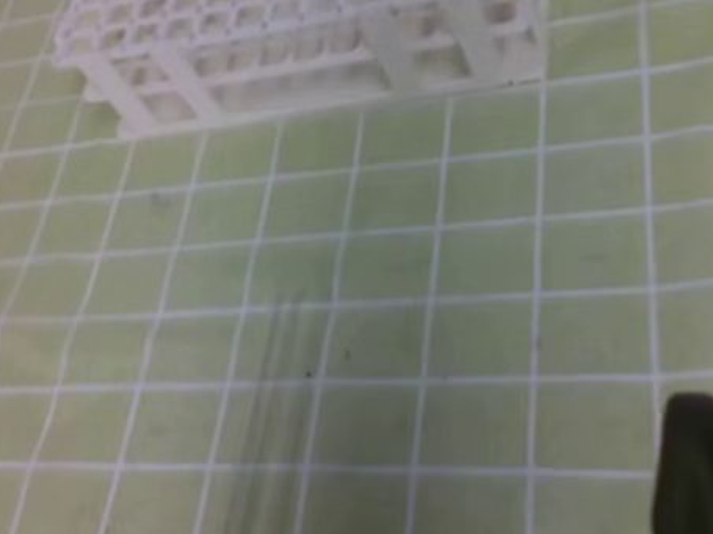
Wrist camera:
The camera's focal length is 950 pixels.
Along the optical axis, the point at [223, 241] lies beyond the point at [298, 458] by 78mm.
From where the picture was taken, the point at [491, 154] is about 455mm away.
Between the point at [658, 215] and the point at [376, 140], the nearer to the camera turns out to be the point at [658, 215].
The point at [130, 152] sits 545mm from the camera.
